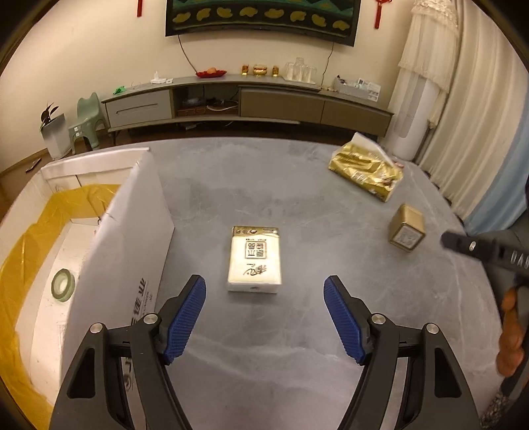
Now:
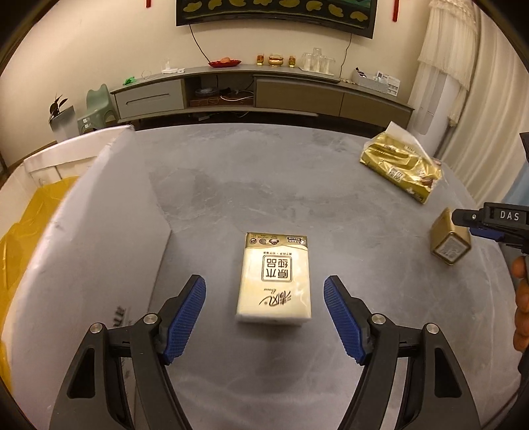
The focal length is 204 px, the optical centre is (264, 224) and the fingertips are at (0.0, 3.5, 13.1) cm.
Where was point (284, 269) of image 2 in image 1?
[261, 250]
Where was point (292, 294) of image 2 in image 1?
[267, 267]
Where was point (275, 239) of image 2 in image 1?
[254, 230]
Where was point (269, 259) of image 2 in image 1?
[249, 244]
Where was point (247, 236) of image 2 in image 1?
[233, 228]
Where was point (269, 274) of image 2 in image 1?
[250, 254]
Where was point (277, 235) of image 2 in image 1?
[255, 227]
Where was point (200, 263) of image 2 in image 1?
[198, 251]
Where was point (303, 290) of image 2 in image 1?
[275, 264]
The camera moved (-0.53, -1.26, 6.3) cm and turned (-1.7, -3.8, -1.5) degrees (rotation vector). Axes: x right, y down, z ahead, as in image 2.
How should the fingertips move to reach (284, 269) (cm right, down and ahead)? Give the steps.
In image 1: (261, 250)
Lens distortion: small
With the camera's turn undone = (261, 250) rotated by (1.7, 3.8, 1.5) degrees = (274, 244)
Disparity in y = 244 - 269 = -25 px
Pixels from centre = 244 - 224 = 20 px
Depth = (focal length × move down - pixels from centre × move ahead) / disparity = (204 × (-1.26) - 20 × 6.3) / (-25) = (-257.04 - 126) / (-25) = -383.04 / (-25) = 15.3 cm
Right of the camera ≈ 1.6 cm
Down from the camera ≈ 3.5 cm
Offset = (right, down, depth) - fingertips = (1.6, 3.5, 15.3) - (0.0, 3.5, 13.1) = (1.6, 0.0, 2.2) cm
If I closed now, would that point be between the fingertips? no
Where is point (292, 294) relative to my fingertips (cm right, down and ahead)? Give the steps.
In image 1: (267, 267)
Lens distortion: small
With the camera's turn undone = (267, 267) rotated by (1.7, 3.8, 1.5) degrees = (279, 261)
Disparity in y = 261 - 294 = -33 px
Pixels from centre = 261 - 224 = 37 px
Depth = (focal length × move down - pixels from centre × move ahead) / disparity = (204 × (-1.26) - 37 × 6.3) / (-33) = (-257.04 - 233.1) / (-33) = -490.14 / (-33) = 14.9 cm
Right of the camera ≈ 2.1 cm
Down from the camera ≈ 5.4 cm
Offset = (right, down, depth) - fingertips = (2.1, 5.4, 14.9) - (0.0, 3.5, 13.1) = (2.1, 1.9, 1.8) cm
If I closed now, would that point be between the fingertips? no
